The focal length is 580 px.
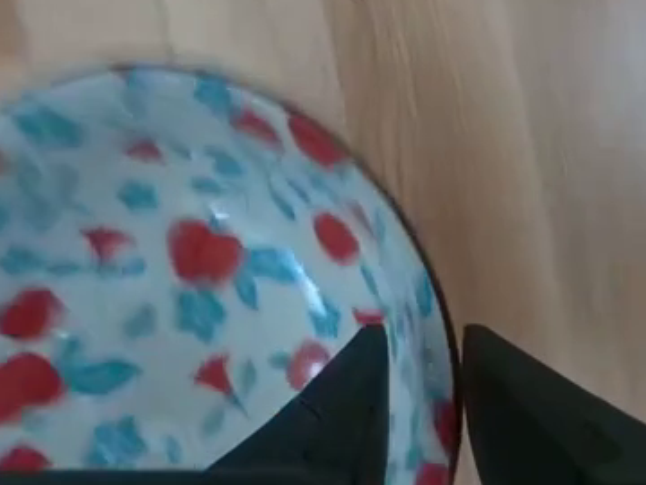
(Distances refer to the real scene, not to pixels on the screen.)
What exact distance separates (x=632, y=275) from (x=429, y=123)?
6.2 cm

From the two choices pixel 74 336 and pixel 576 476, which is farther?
pixel 74 336

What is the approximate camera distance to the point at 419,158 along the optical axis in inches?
5.82

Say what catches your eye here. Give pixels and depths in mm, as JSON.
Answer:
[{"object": "bowl", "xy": [133, 257], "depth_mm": 160}]

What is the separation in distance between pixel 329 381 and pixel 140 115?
0.098m

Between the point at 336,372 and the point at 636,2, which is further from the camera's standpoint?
the point at 636,2

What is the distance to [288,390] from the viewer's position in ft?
0.503

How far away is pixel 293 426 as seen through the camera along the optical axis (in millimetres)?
68

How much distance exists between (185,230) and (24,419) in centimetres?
6.7

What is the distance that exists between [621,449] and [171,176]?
125mm

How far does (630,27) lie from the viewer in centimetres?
13.0

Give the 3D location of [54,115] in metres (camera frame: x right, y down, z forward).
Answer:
(-0.068, -0.032, 0.155)

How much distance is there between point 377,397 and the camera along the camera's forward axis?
7.8cm

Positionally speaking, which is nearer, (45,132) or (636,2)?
(636,2)

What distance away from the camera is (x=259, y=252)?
0.153 metres

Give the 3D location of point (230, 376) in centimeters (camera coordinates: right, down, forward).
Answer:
(-2.4, 3.6, 15.8)

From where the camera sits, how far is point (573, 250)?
0.139 metres

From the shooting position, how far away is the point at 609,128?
0.439 ft
